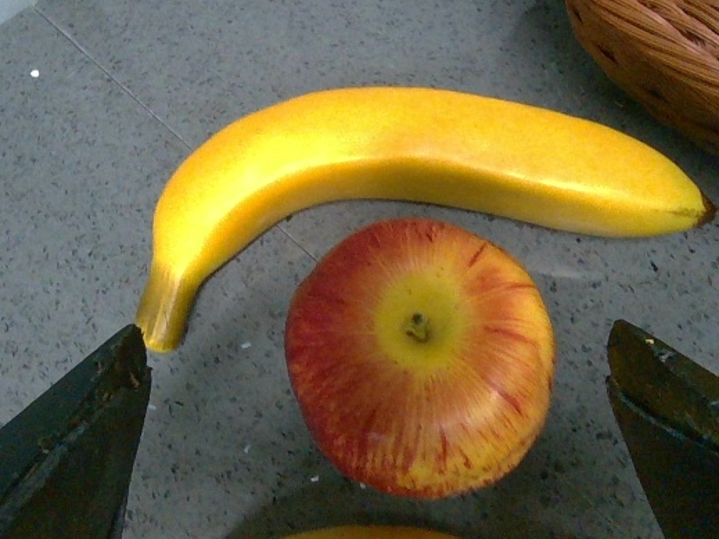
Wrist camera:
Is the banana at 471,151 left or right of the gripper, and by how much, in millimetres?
Right by 42 millimetres.

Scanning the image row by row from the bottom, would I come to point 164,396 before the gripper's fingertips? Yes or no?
Yes.

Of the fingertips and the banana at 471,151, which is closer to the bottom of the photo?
The fingertips.

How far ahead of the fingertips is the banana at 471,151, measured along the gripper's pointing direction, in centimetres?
9.1 centimetres.

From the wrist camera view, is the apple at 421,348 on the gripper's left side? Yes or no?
No.

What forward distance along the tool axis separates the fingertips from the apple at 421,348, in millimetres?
14 millimetres.

